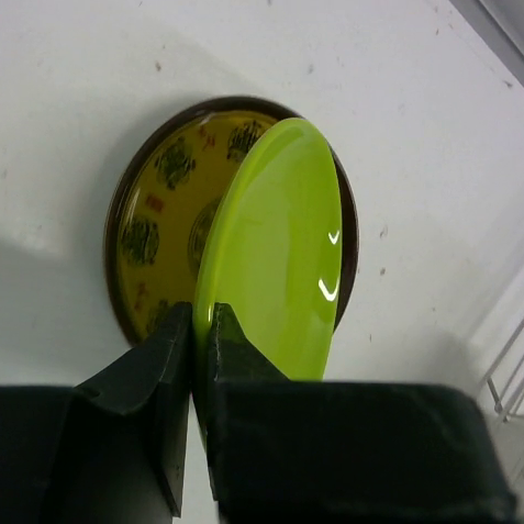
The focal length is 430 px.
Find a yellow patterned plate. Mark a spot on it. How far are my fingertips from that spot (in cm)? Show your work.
Where the fingertips would meet: at (199, 313), depth ~ 14.9 cm
Yellow patterned plate: at (173, 186), depth ~ 19.8 cm
Forward = object depth - fingertip depth = 19.8 - 14.9 = 4.9 cm
Right of the fingertips ~ -1.4 cm
Down from the fingertips ~ -5.3 cm
Straight-line distance = sqrt(forward**2 + right**2 + down**2) = sqrt(4.9**2 + (-1.4)**2 + (-5.3)**2) = 7.4 cm
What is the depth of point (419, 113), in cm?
29.5
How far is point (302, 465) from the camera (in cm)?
3.1
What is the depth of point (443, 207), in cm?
31.7
